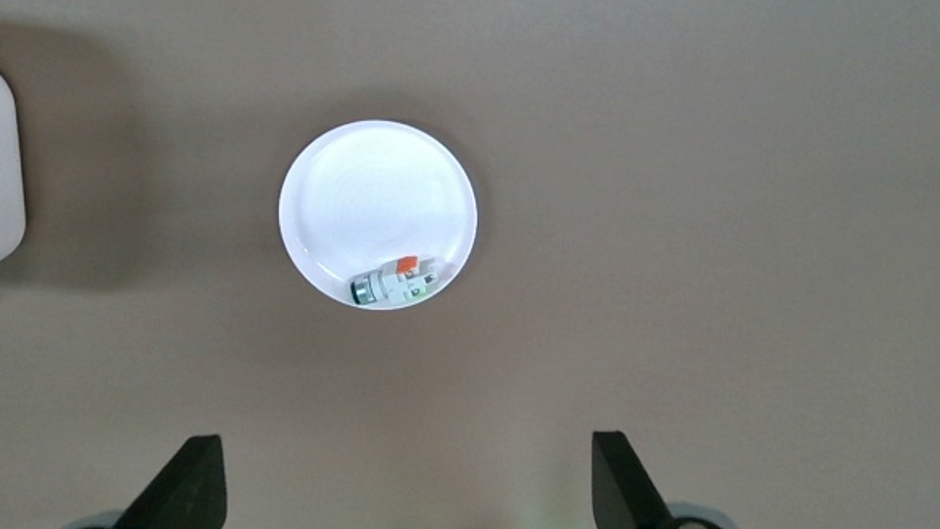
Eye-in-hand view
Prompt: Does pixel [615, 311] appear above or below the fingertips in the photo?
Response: Above.

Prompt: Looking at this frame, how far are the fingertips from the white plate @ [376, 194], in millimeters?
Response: 436 mm.

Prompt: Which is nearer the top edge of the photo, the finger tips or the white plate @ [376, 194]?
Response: The white plate @ [376, 194].

